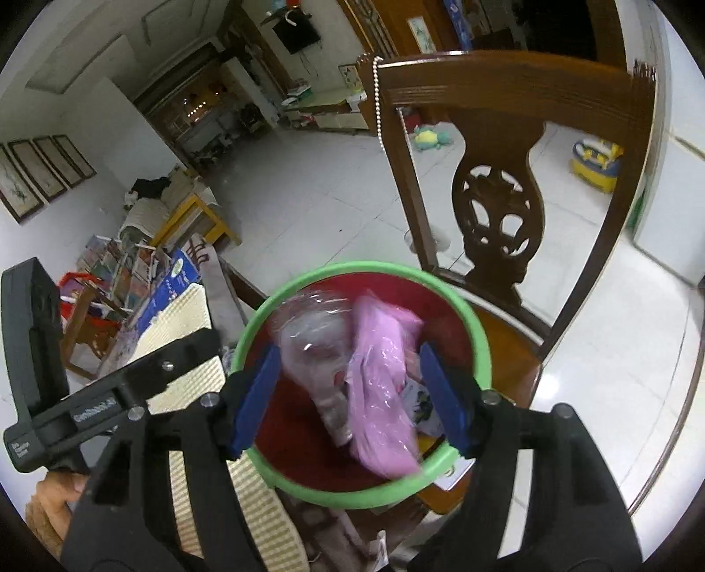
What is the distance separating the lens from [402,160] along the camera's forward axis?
43.2cm

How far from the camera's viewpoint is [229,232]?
2.035 meters

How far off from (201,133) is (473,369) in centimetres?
615.7

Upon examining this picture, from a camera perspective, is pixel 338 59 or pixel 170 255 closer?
pixel 170 255

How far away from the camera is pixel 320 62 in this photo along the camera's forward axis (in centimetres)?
234.4

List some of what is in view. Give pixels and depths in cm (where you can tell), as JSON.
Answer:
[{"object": "wall-mounted television", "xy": [296, 32]}, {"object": "carved wooden dining chair", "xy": [498, 206], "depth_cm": 34.9}]

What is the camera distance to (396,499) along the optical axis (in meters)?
0.129

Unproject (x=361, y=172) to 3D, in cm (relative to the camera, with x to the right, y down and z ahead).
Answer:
(7.8, -78.2, 195.4)

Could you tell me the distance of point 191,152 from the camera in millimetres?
4519

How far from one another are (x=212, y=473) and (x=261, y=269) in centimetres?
183.4

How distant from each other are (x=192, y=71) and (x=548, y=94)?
19.279ft

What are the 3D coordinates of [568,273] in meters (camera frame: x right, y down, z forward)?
(0.908, -0.008, 0.866)

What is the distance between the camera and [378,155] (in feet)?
6.554

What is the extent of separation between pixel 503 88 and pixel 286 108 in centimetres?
367.7

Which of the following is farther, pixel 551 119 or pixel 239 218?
pixel 239 218

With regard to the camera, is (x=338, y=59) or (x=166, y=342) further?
(x=338, y=59)

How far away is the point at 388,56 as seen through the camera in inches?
64.84

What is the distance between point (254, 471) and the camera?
0.230 meters
